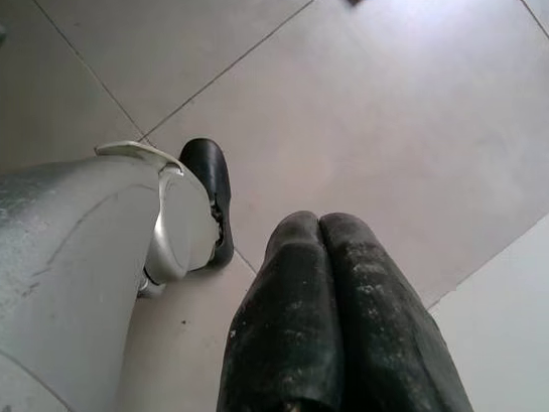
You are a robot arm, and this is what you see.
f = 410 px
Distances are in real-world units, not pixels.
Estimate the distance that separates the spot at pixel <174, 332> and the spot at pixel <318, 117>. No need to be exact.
I get 426 mm.
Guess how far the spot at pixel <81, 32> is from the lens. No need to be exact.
It's 637 mm away.
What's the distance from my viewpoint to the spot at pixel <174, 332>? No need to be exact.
The spot at pixel <174, 332> sits about 678 mm away.
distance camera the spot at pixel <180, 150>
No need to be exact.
About 655 mm from the camera.
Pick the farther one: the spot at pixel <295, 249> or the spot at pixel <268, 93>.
The spot at pixel <268, 93>.
